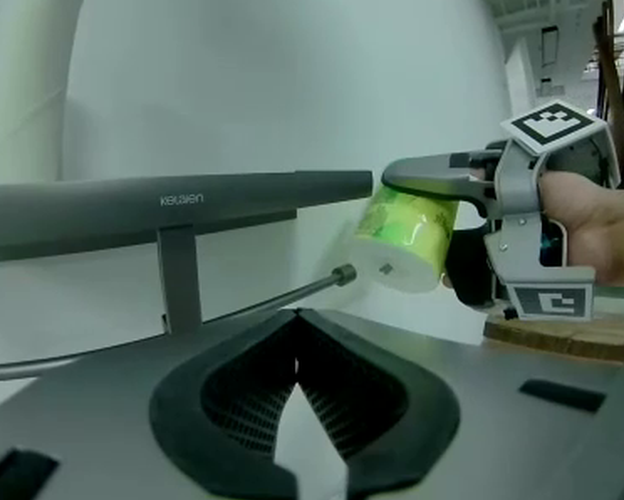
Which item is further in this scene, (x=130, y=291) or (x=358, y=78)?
(x=358, y=78)

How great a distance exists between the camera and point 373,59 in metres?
0.293

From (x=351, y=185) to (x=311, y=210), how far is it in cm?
10.8

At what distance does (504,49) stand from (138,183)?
11.653ft

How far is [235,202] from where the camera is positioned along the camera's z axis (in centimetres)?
10.7

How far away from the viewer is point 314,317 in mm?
106

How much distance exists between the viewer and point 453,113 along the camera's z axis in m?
0.546

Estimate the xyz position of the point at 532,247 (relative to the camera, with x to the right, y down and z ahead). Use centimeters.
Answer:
(14.3, 0.7, 13.9)

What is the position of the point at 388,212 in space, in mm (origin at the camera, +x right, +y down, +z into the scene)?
(67, -31, 216)

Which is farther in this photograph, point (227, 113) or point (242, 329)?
point (227, 113)

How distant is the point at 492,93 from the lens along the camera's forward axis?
968 mm

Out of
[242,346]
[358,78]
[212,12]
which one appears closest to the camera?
[242,346]

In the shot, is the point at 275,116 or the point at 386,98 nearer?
the point at 275,116

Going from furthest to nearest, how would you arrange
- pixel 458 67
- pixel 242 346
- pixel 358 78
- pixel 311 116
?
pixel 458 67 → pixel 358 78 → pixel 311 116 → pixel 242 346

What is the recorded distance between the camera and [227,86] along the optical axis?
173mm

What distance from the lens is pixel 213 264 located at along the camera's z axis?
203 millimetres

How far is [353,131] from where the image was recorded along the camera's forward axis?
0.288 meters

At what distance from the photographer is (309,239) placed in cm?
27.2

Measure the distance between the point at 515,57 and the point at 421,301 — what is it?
3032 mm

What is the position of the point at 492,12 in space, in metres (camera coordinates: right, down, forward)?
(2.014, -2.340, 1.581)

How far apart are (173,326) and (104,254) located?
8.5cm

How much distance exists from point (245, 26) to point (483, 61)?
1.356m

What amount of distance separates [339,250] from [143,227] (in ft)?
0.797
